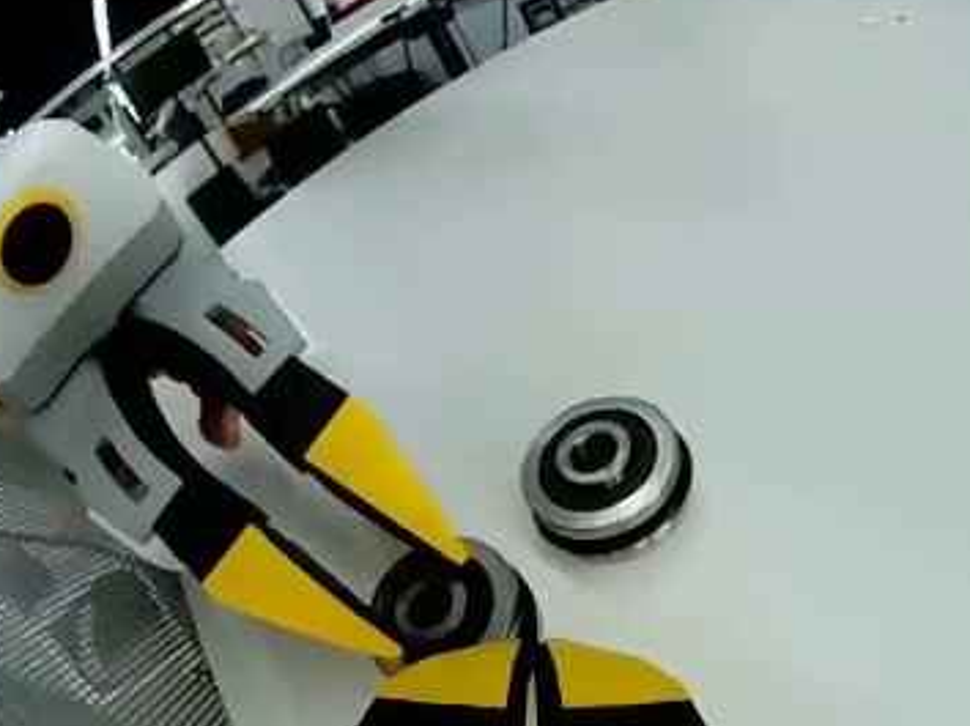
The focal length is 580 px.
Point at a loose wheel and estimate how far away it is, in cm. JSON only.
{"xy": [606, 469], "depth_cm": 14.0}
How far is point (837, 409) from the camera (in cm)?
14.8
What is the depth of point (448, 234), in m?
0.320
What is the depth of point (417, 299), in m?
0.277
